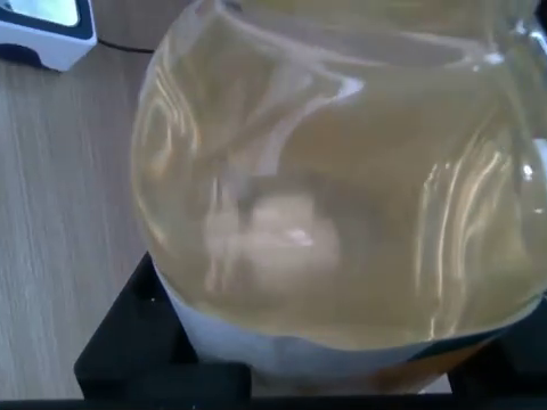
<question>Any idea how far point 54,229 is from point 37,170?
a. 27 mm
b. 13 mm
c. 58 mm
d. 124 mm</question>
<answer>c</answer>
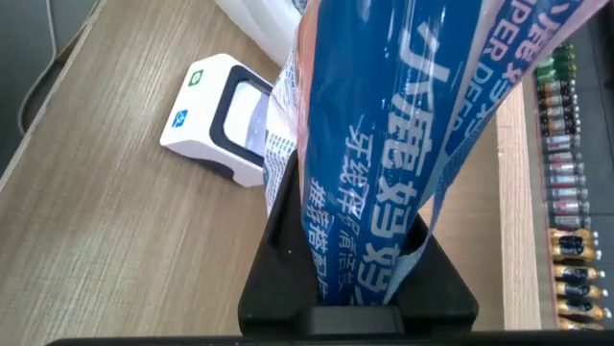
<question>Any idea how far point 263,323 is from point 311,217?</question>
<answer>23 mm</answer>
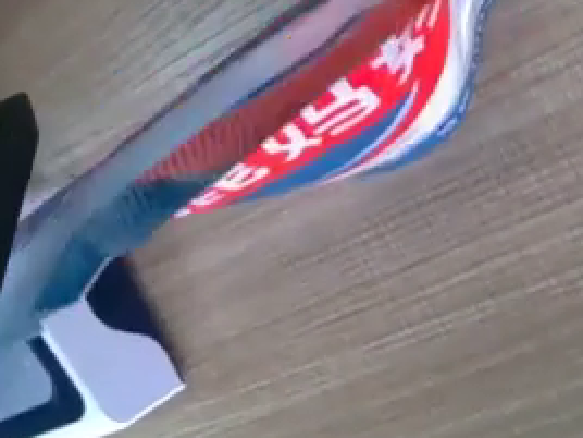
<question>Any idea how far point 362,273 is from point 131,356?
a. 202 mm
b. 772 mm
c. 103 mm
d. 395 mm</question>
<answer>c</answer>
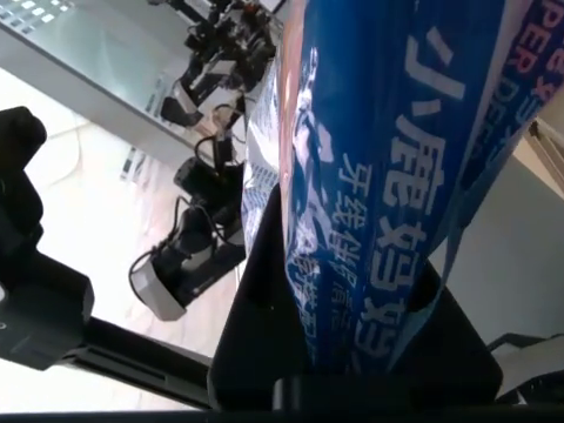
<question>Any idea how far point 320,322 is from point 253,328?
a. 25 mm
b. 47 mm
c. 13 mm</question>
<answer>c</answer>
